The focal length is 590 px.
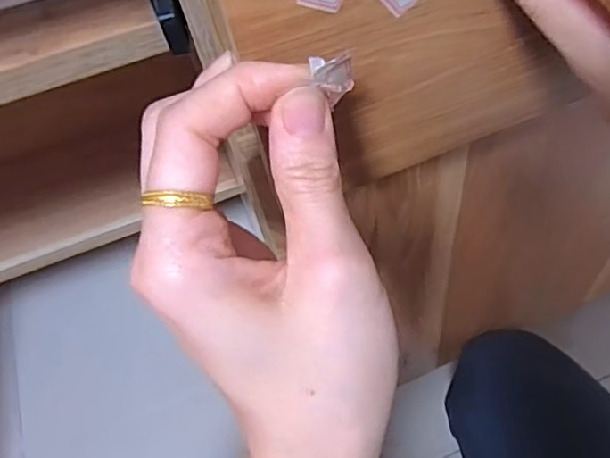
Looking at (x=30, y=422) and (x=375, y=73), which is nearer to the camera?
(x=375, y=73)

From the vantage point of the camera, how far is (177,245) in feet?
0.521

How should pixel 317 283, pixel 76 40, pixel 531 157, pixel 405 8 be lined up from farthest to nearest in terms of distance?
pixel 531 157, pixel 76 40, pixel 405 8, pixel 317 283

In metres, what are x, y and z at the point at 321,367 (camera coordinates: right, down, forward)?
(0.006, 0.037, 0.166)

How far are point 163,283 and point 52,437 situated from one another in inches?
31.49

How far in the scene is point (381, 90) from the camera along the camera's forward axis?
0.221 metres

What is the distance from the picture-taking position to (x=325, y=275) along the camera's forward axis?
6.47 inches

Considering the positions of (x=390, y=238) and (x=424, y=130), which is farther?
(x=390, y=238)

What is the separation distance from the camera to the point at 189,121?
0.532ft

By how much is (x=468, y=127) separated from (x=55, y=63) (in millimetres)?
178

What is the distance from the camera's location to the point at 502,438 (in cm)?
54.7

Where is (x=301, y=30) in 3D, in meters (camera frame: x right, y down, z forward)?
(0.000, -0.063, 0.185)

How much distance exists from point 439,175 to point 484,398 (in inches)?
12.10

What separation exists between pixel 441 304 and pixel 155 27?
1.266 feet

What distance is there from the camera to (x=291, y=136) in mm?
174

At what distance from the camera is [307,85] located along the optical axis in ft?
0.554

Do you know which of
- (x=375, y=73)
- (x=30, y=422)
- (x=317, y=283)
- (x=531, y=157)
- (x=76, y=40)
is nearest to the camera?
(x=317, y=283)

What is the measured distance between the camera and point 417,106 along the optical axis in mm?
240

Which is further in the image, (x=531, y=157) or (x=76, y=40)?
(x=531, y=157)

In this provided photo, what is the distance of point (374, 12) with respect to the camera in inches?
7.45

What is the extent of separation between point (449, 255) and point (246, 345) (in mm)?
333

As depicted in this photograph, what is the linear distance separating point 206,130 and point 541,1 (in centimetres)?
10.9

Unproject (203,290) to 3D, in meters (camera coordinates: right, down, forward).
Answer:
(-0.025, 0.015, 0.161)
